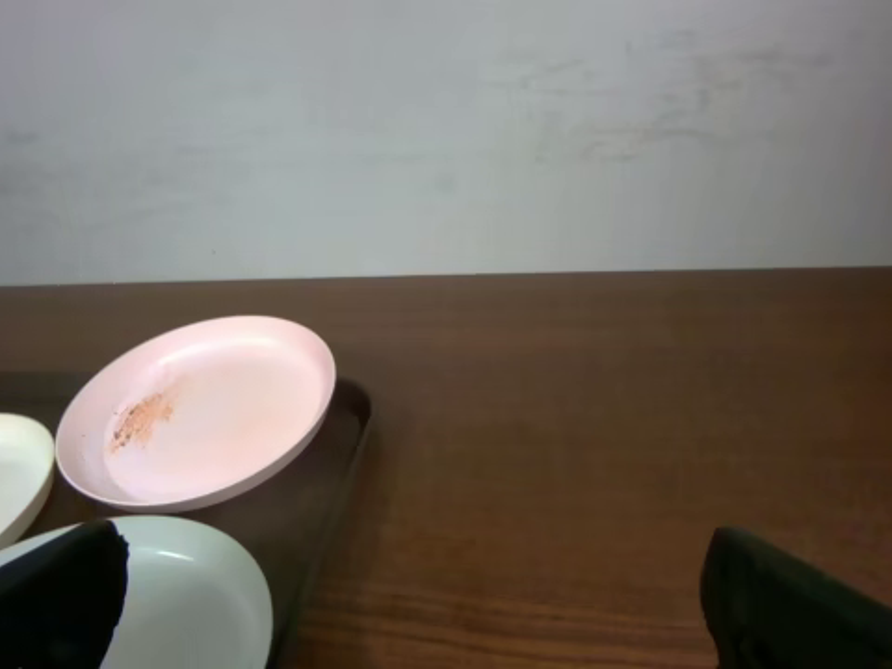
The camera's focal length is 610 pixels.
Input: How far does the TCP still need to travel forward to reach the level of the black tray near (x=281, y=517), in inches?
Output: 7.8
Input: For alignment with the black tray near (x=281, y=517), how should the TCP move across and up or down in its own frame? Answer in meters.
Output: 0.076 left, 0.170 down
